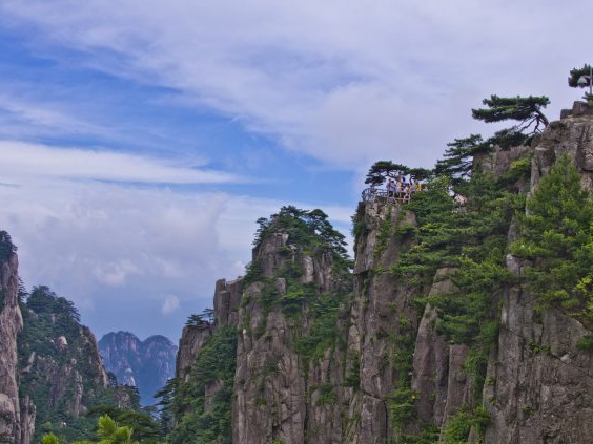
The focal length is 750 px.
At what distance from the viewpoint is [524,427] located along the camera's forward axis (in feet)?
95.0

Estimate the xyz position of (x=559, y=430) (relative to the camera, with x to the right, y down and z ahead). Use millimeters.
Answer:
(9770, 7764, 28015)

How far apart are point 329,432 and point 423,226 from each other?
19.5m

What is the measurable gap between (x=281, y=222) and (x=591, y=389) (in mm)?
47409

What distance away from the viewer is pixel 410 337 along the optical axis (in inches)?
1730

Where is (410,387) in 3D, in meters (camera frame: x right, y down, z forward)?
(6.34, 9.23, 41.76)

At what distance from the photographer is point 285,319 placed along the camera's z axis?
66100 millimetres

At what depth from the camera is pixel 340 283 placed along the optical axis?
228ft

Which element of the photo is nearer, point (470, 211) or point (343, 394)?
point (470, 211)

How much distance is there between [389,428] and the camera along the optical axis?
42751mm

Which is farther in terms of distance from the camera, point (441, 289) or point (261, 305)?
point (261, 305)

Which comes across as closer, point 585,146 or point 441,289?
point 585,146

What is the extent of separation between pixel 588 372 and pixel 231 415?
43.1 metres

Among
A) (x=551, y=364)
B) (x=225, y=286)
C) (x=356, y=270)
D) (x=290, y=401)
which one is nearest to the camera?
(x=551, y=364)

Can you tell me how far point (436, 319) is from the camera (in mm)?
39200

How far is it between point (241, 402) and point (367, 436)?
22077mm

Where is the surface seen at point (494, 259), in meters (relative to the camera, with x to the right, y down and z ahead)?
(8.79, 1.68, 33.40)

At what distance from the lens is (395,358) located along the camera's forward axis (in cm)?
4355

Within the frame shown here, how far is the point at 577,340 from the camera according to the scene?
28266mm

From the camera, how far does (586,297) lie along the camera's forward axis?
2874cm

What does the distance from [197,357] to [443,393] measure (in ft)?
140

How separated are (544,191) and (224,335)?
46.8m

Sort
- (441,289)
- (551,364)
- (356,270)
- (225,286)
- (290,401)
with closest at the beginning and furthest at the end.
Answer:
(551,364), (441,289), (356,270), (290,401), (225,286)
